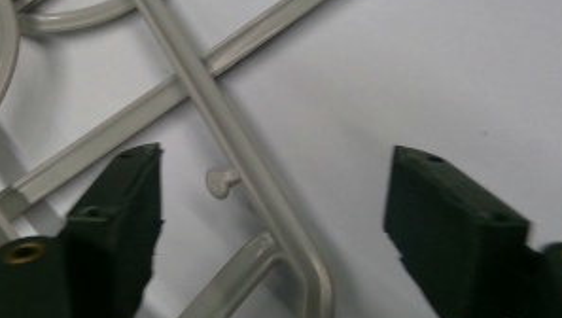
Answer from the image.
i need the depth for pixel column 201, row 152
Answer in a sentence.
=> The distance from the camera to pixel column 201, row 152 is 15.2 cm.
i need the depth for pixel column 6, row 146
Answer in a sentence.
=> The distance from the camera to pixel column 6, row 146 is 15.3 cm.
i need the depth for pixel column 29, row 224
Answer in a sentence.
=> The distance from the camera to pixel column 29, row 224 is 13.9 cm.
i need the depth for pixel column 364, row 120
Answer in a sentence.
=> The distance from the camera to pixel column 364, row 120 is 15.7 cm.
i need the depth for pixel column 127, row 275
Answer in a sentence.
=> The distance from the camera to pixel column 127, row 275 is 7.1 cm.
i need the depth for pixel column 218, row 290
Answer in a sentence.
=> The distance from the camera to pixel column 218, row 290 is 13.2 cm.
